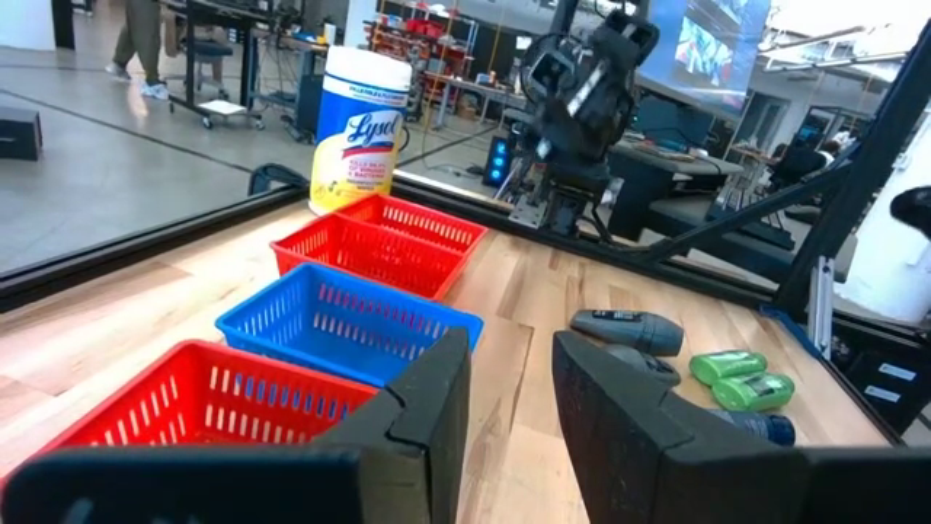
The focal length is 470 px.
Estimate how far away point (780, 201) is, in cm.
72.8
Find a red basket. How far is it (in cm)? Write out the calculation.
Location: (380, 210)
Endpoints: (355, 202), (478, 241)
Apparent span = √((478 − 355)² + (241 − 202)²) = 129 px
True span ≈ 15.0 cm
Depth = focal length × true span / apparent span = 470 × 15.0 / 129 = 54.7 cm
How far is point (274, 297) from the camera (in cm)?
33.8
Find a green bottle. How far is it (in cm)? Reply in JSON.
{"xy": [713, 366], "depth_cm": 48.5}
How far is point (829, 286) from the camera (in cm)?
71.0
